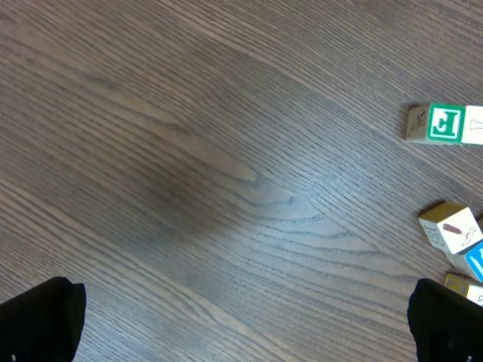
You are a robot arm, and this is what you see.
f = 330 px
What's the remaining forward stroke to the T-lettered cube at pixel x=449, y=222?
Roughly 15.7 centimetres
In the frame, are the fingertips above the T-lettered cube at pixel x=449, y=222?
No
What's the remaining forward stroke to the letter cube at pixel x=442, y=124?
Roughly 18.7 centimetres
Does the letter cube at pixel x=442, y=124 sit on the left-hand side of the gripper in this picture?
No
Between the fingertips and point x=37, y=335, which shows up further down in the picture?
Point x=37, y=335
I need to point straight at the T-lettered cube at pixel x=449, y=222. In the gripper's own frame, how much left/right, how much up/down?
17.9 centimetres right, 7.7 centimetres down
